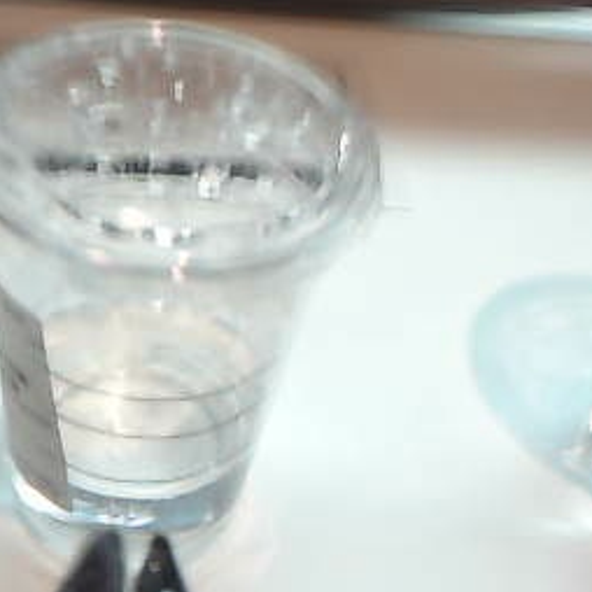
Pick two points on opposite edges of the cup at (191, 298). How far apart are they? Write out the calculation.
Real size ≈ 13.7 cm
Endpoints: (130, 22), (236, 495)
Size in pixels = sqrt((236 - 130)^2 + (495 - 22)^2) = 485 px
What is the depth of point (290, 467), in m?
0.322
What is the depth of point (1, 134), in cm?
23.3
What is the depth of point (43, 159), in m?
0.232
